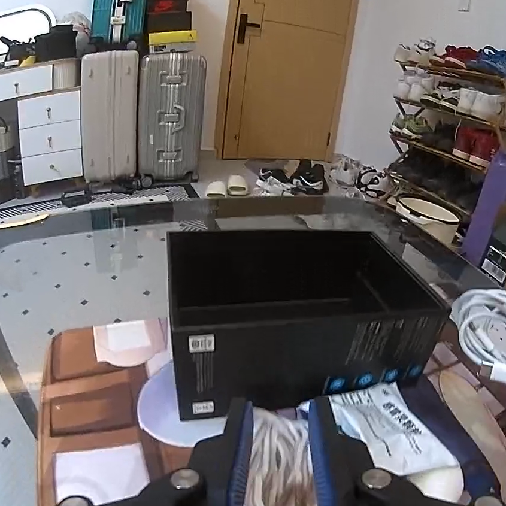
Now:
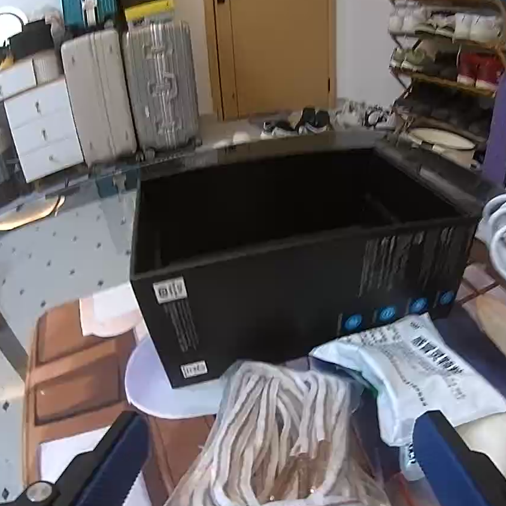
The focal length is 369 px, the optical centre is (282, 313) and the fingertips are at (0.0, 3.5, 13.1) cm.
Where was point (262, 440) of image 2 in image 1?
[267, 470]
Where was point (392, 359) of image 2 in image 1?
[366, 418]
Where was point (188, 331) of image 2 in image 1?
[206, 376]
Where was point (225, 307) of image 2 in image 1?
[241, 362]
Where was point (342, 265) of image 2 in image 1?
[336, 340]
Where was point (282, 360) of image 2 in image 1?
[275, 408]
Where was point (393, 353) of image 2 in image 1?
[367, 413]
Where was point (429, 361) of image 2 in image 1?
[395, 422]
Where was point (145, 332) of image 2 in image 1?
[159, 369]
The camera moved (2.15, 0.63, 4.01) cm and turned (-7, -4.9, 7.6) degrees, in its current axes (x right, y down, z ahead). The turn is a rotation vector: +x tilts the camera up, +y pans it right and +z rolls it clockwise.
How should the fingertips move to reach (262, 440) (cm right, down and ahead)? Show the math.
Match in image 1: (267, 470)
Lens distortion: large, but it has little effect on this depth
With the camera's turn undone = (267, 470) rotated by (7, 4.9, -7.6) degrees = (316, 418)
Shift in x = 316 - 262 = 54 px
Pixels from centre = 316 - 282 = 34 px
Depth = (focal length × move right - pixels from centre × move ahead) / shift = (369 × 2.15 - 34 × 4.01) / 54 = (793.35 - 136.34) / 54 = 657.01 / 54 = 12.2 cm
Right of the camera ≈ -0.7 cm
Down from the camera ≈ 4.4 cm
From the fingertips = (right, down, depth) - fingertips = (-0.7, 4.4, 12.2) - (0.0, 3.5, 13.1) = (-0.7, 0.9, -0.9) cm
Between the fingers? yes
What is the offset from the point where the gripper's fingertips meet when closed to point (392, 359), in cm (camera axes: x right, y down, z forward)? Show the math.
Match in image 1: (366, 418)
Lens distortion: too large to triangulate
Depth ≈ 16.0 cm
Right of the camera ≈ 4.9 cm
Down from the camera ≈ 2.1 cm
From the fingertips = (right, down, depth) - fingertips = (4.9, 2.1, 16.0) - (0.0, 3.5, 13.1) = (4.9, -1.4, 2.9) cm
Between the fingers? no
